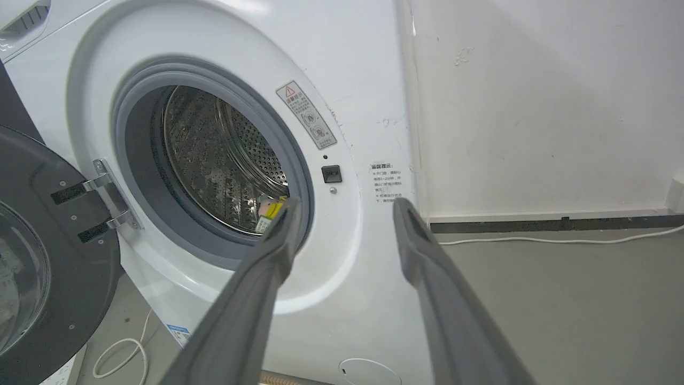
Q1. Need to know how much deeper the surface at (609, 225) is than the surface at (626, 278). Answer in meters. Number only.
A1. 0.120

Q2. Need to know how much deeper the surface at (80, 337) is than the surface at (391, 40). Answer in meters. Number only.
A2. 0.210

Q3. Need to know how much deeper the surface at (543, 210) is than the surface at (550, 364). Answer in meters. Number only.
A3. 0.274

